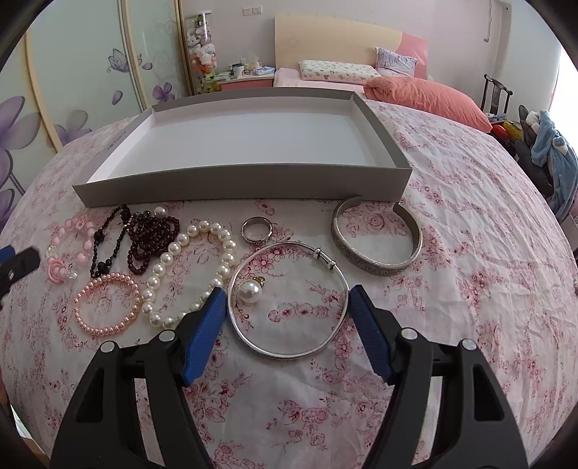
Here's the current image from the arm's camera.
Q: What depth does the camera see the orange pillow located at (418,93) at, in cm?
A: 80.4 centimeters
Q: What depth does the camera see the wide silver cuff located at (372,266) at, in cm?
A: 12.8 centimeters
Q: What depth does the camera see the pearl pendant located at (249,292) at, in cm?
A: 11.7 centimeters
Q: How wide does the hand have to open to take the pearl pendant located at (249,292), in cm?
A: 1.3 centimeters
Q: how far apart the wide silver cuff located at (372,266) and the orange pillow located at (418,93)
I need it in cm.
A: 115.3 centimeters
